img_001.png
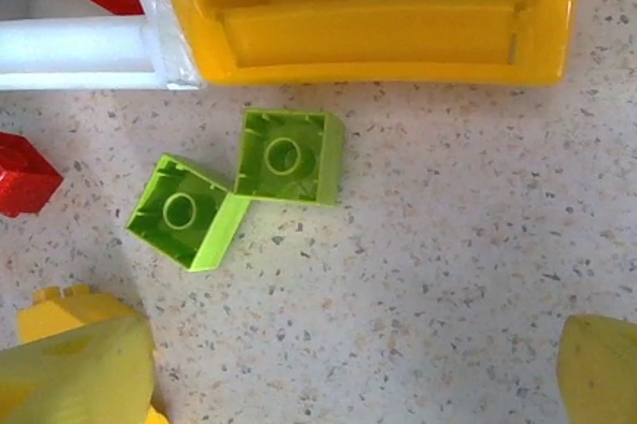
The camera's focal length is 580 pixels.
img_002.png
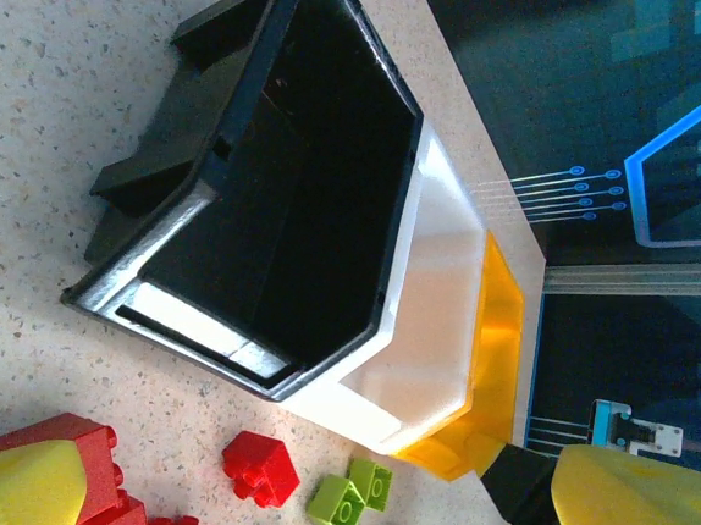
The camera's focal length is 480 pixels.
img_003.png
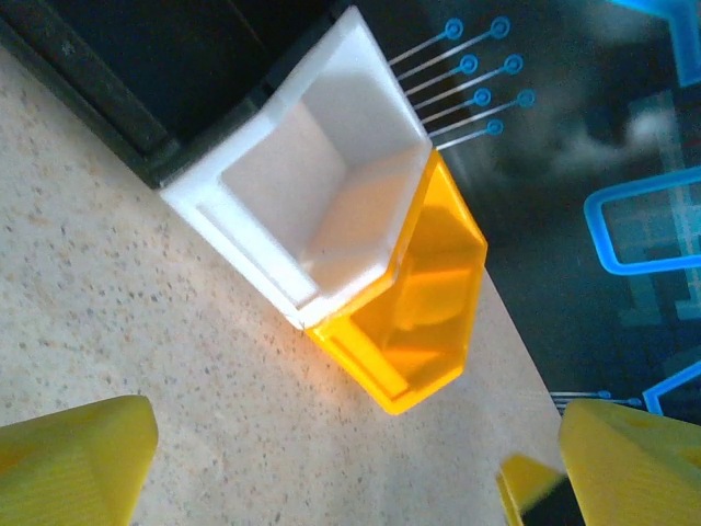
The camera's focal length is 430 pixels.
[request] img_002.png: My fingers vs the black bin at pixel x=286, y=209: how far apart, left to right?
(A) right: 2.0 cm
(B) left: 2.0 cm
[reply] (B)
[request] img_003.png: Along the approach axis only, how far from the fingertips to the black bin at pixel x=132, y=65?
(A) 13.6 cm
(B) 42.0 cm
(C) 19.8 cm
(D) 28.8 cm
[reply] (C)
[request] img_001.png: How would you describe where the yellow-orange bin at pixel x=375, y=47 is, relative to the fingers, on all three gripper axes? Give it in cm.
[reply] Right: 0.7 cm; up: 1.7 cm; forward: 10.4 cm.
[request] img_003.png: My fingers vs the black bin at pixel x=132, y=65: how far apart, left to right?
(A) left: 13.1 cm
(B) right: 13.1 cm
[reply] (A)
